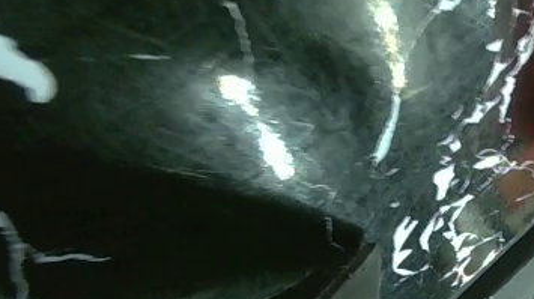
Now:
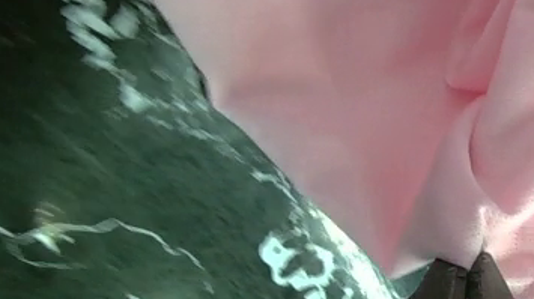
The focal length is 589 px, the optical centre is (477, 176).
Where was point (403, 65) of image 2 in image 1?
out of view
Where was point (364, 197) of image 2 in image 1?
out of view
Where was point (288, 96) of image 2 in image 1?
out of view
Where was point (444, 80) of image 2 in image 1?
out of view
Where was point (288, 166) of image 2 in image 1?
out of view
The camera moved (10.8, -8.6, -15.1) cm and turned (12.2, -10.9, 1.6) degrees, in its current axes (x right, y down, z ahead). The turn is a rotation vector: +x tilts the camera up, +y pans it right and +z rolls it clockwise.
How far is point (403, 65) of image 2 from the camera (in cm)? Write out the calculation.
In image 1: out of view, so can't triangulate
Depth ≈ 22.0 cm
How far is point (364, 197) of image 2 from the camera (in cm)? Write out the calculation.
In image 1: out of view, so can't triangulate
Depth ≈ 22.0 cm
